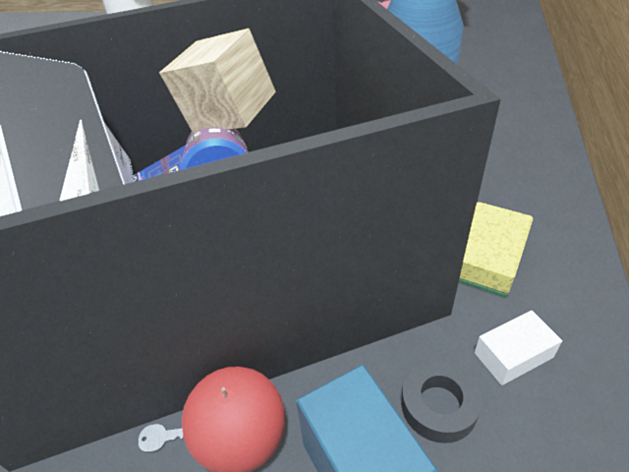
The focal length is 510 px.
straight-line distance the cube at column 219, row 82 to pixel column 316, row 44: 0.177 meters.
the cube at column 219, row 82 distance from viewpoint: 0.372 meters.
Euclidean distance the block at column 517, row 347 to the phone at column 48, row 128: 0.394 meters.
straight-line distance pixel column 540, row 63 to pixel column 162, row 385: 0.721 meters.
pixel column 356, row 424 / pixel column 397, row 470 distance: 0.036 meters.
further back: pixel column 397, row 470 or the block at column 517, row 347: The block at column 517, row 347.
